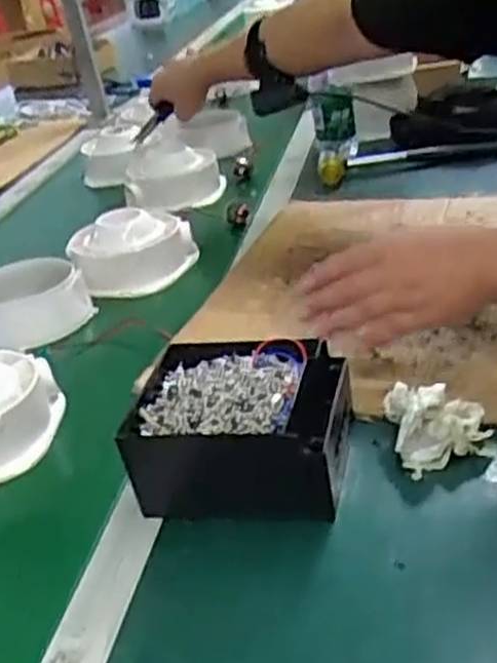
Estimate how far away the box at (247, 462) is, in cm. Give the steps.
Edges: (116, 434), (349, 433)
Real span ≈ 17.0 cm
Span in pixels = √((349 - 116)² + (434 - 433)²) = 233 px
Focal length ≈ 820 px
Depth = focal length · real span / span in pixels = 820 · 17.0 / 233 = 59.8 cm
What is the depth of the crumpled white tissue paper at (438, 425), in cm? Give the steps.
Edges: (383, 414), (485, 414)
Real span ≈ 7.5 cm
Span in pixels = 485 - 383 = 102 px
Depth = focal length · real span / span in pixels = 820 · 7.5 / 102 = 60.3 cm
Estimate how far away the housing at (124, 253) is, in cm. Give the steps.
Edges: (65, 252), (199, 252)
Real span ≈ 15.8 cm
Span in pixels = 199 - 65 = 134 px
Depth = focal length · real span / span in pixels = 820 · 15.8 / 134 = 96.7 cm
